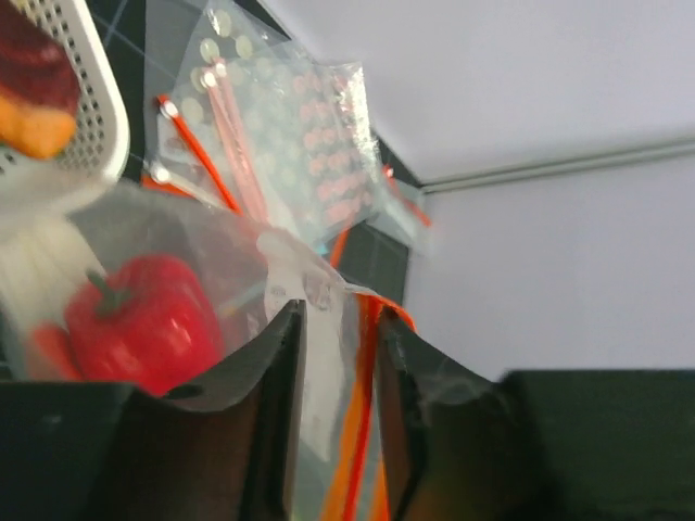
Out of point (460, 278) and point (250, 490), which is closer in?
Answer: point (250, 490)
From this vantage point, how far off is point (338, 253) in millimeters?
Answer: around 696 mm
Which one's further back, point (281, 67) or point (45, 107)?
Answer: point (281, 67)
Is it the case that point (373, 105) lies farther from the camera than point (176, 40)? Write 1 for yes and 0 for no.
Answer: 1
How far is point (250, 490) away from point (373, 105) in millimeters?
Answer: around 800 mm
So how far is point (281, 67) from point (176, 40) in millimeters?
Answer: around 160 mm
